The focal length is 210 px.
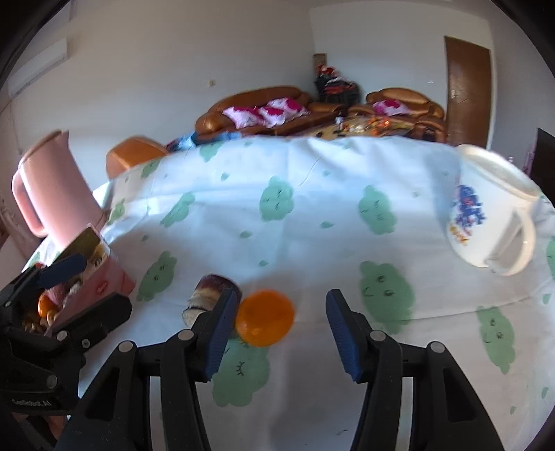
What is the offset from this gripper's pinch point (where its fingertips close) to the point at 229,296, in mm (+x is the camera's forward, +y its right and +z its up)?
(-21, -28, 6)

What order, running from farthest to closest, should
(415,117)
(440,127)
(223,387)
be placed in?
(415,117), (440,127), (223,387)

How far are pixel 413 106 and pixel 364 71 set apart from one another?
123.3 centimetres

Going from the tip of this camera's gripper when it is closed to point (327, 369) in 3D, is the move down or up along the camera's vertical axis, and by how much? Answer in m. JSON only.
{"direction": "down", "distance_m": 0.046}

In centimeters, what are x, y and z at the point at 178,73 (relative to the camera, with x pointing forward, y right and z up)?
(174.5, -121.5, 197.7)

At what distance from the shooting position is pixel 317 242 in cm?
20.3

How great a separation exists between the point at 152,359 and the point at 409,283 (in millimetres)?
178

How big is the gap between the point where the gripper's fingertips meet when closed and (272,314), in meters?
0.012

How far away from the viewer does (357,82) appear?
2.987 m

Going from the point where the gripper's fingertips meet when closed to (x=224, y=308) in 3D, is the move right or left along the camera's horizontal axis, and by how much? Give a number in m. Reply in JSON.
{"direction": "left", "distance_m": 0.028}

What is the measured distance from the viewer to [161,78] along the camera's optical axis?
1642 mm

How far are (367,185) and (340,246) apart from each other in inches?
3.71

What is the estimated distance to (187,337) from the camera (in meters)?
0.072

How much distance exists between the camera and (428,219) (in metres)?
0.204

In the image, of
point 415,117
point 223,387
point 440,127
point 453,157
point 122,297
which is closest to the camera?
point 122,297

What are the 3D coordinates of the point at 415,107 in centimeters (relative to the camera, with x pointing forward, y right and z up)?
(228.4, 205.9, 200.7)

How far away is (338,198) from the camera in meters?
0.245

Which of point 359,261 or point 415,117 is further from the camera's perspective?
point 415,117

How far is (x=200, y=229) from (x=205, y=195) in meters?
0.070

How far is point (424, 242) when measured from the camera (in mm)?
181

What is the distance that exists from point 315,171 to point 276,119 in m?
2.370

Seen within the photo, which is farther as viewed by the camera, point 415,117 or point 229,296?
point 415,117

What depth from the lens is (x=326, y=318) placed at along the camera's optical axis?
14.2 centimetres

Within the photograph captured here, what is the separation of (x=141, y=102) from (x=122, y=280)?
2.523 meters

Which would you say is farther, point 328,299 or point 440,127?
point 440,127

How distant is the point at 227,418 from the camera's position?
0.096m

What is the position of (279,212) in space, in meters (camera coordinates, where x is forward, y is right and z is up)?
(0.248, -0.001, 0.031)
